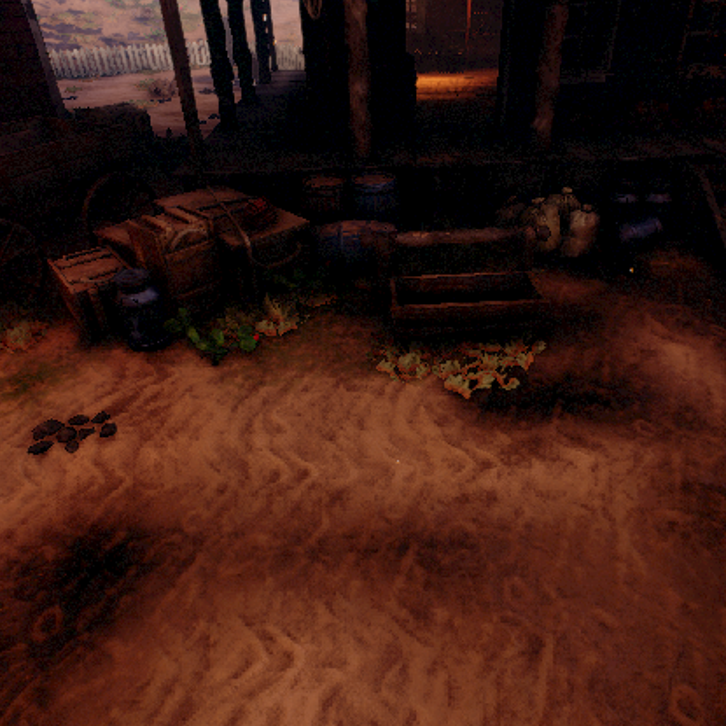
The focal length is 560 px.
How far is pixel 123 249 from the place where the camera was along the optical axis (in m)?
6.61

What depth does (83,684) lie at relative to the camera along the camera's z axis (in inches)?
124

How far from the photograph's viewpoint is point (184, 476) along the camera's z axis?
4378 mm

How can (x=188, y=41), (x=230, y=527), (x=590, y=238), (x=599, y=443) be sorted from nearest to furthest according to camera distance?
1. (x=230, y=527)
2. (x=599, y=443)
3. (x=590, y=238)
4. (x=188, y=41)

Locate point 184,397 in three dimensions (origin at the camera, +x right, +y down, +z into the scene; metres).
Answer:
(-1.59, 0.31, 5.14)

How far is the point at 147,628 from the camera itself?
3376mm

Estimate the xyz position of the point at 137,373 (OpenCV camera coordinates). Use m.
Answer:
(-2.16, 0.10, 5.53)

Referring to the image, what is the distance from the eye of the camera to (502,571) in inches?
139

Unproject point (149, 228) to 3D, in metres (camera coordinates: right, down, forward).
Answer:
(-2.17, -1.38, 5.82)

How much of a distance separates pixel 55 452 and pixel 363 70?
5502 millimetres

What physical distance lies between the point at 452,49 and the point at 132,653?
52.0 feet

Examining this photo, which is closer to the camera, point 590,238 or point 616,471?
point 616,471

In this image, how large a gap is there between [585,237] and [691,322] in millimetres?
1900

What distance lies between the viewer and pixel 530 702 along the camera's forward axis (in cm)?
288

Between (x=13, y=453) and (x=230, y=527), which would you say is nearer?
(x=230, y=527)

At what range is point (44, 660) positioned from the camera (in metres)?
3.28

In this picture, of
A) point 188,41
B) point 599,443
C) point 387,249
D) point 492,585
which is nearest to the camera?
point 492,585

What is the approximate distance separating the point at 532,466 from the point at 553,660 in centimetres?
147

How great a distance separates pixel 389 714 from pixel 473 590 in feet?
2.84

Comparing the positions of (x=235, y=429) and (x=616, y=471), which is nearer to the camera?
(x=616, y=471)

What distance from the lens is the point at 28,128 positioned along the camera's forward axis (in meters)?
7.80

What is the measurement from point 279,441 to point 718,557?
3221 millimetres

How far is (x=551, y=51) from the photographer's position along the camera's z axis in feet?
22.2
